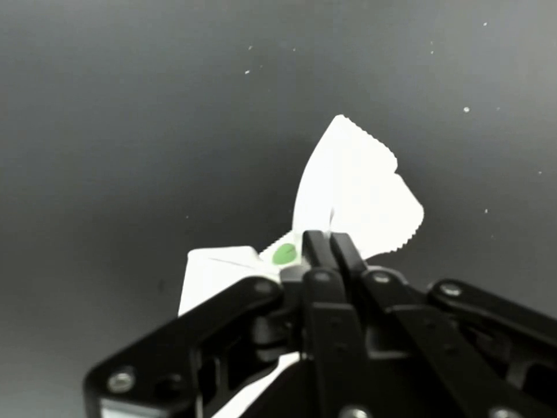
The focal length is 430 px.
Operator: distance camera the spot seen at <351, 185>
Answer in centimetres. Answer in a sentence.
Robot: The depth at the spot seen at <351, 185> is 19.6 cm.
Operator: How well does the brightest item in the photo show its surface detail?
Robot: It looks overexposed, so much of its surface detail is washed out.
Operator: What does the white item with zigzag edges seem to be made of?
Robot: It seems to be made of thin paper or plastic film, like a wrapper.
Operator: I'm trying to figure out if the spot at <174, 388> or the spot at <510, 219> is closer to the camera. Which? Answer in a sentence.
Robot: Of the spot at <174, 388> and the spot at <510, 219>, the lower depth value goes to the spot at <174, 388>.
Operator: What depth would a depth sensor at the camera report for the spot at <326, 337>, in centimetres? Answer in a sentence.
Robot: Relative to the camera, the spot at <326, 337> sits at a depth of 9.4 cm.
Operator: What's the z-distance of the spot at <32, 396> from the camera, in centimetres? Answer in a sentence.
Robot: Measured from the camera, the spot at <32, 396> is 32.7 cm away.
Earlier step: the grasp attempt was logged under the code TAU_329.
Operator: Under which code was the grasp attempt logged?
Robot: TAU_329
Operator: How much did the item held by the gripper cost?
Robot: The photo can't show what it cost, so I can't tell.
